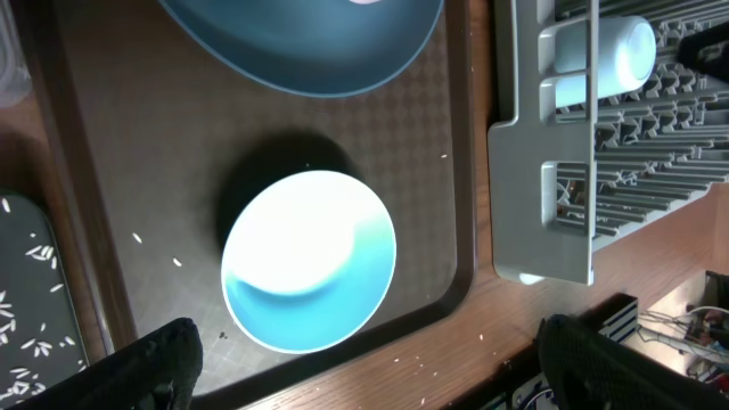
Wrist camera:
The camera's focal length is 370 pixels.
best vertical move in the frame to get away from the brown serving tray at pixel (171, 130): down
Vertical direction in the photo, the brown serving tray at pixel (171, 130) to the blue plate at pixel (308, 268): down.
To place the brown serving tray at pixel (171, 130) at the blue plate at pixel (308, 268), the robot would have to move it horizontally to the right in the image.
